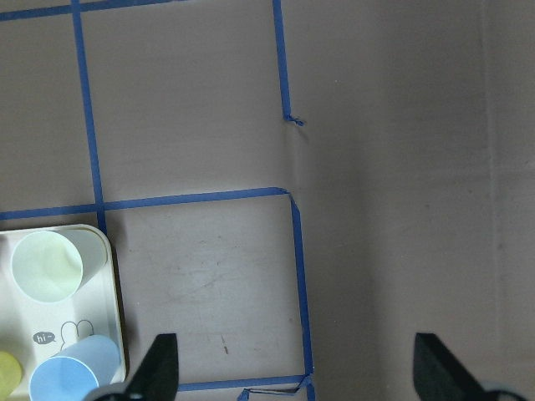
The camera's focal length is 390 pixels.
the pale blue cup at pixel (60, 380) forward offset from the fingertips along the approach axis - 11 inches
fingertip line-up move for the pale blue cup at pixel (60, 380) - left: 10 inches, down: 7 inches
